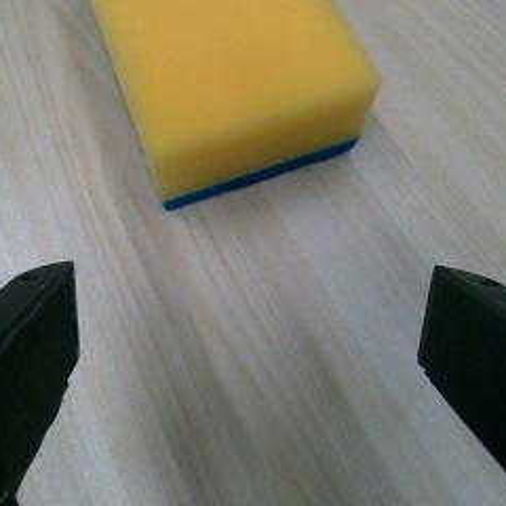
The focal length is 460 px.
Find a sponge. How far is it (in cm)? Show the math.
Position in the image: (249, 79)
Edges: (130, 106), (350, 32)
Size in the image = sqrt((350 - 130)**2 + (106 - 32)**2) = 232 px
True size ~ 6.8 cm
Distance from the camera = focal length * true size / size in the image = 460 * 6.8 / 232 = 13.5 cm
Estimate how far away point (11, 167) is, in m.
0.163
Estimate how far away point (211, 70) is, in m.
0.129
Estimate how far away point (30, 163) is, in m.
0.163
